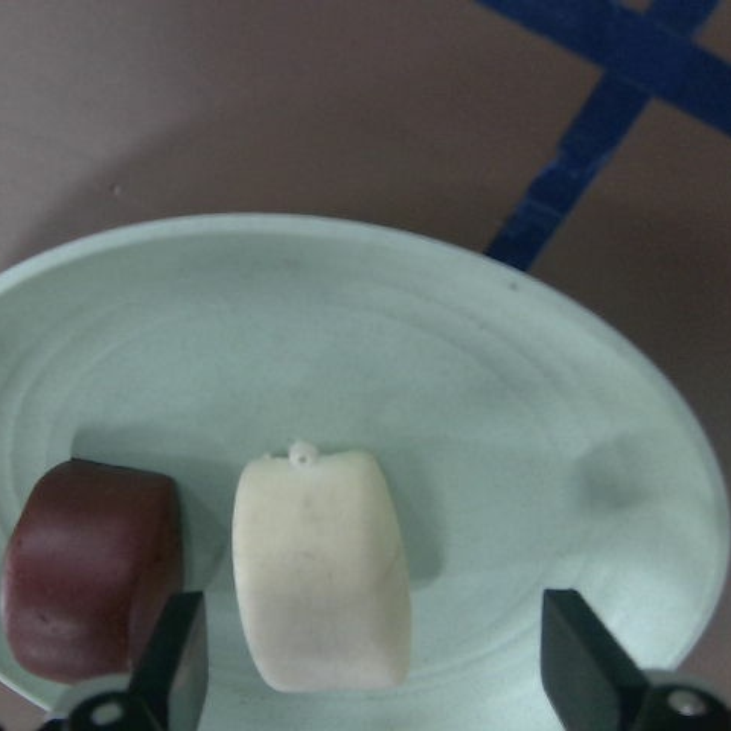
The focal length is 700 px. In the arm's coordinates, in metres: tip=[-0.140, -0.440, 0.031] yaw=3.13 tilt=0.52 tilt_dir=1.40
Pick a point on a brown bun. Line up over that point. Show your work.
Brown bun: pixel (86, 562)
Spot straight below the gripper: (370, 620)
Offset right in the picture ~ -0.065 m
Offset up in the picture ~ 0.011 m
Picture right, in the arm's axes = (cos(yaw), sin(yaw)) = (cos(3.13), sin(3.13)) = (-1.000, 0.012)
Picture up, in the arm's axes = (-sin(yaw), cos(yaw)) = (-0.012, -1.000)
Move = offset right * picture right + offset up * picture up = -0.065 * (-1.000, 0.012) + 0.011 * (-0.012, -1.000) = (0.065, -0.012) m
Goal = tip + move = (-0.140, -0.440) + (0.065, -0.012) = (-0.075, -0.452) m
Distance to move = sqrt(0.065**2 + (-0.012)**2) = 0.066 m
Lined up to begin with (within 0.02 m)? 0.066 >= 0.02, so no
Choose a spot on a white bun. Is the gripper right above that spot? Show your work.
White bun: pixel (322, 565)
Spot straight below the gripper: (370, 620)
Offset right in the picture ~ -0.011 m
Offset up in the picture ~ 0.019 m
Picture right, in the arm's axes = (cos(yaw), sin(yaw)) = (cos(3.13), sin(3.13)) = (-1.000, 0.012)
Picture up, in the arm's axes = (-sin(yaw), cos(yaw)) = (-0.012, -1.000)
Move = offset right * picture right + offset up * picture up = -0.011 * (-1.000, 0.012) + 0.019 * (-0.012, -1.000) = (0.011, -0.019) m
Goal = tip + move = (-0.140, -0.440) + (0.011, -0.019) = (-0.129, -0.459) m
Distance to move = sqrt(0.011**2 + (-0.019)**2) = 0.022 m
Lined up (within 0.02 m)? 0.022 >= 0.02, so no
